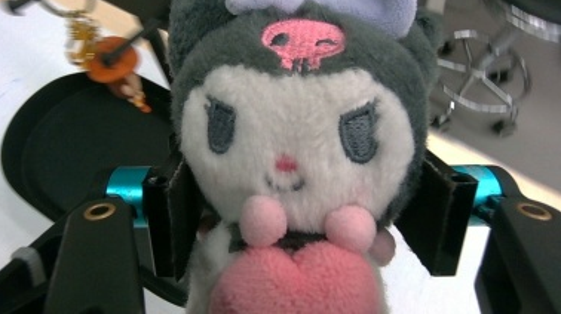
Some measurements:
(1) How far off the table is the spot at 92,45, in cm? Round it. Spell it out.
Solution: Fourteen centimetres.
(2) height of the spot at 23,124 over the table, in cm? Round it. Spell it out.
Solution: Two centimetres.
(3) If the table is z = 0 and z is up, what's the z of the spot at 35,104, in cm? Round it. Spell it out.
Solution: Two centimetres.
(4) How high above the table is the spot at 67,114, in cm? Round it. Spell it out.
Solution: Zero centimetres.
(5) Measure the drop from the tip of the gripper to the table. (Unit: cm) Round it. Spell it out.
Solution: Nineteen centimetres.
